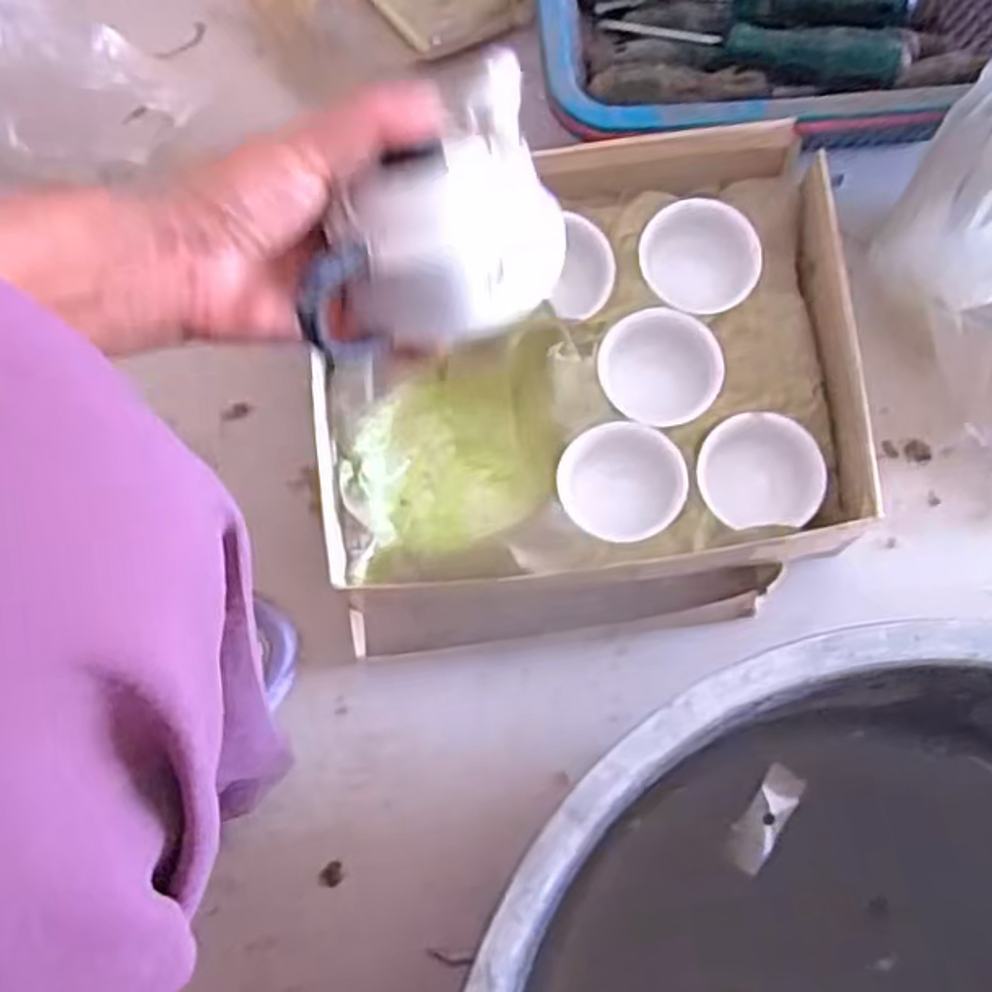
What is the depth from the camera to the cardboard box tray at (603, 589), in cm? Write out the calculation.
Edges: (313, 425), (862, 357)
Physical size across the line of sight ≈ 29.4 cm
Size in pixels = sqrt((862 - 313)^2 + (425 - 357)^2) = 553 px
Focal length ≈ 940 px
Distance = focal length * physical size / size in pixels = 940 * 29.4 / 553 = 50.0 cm
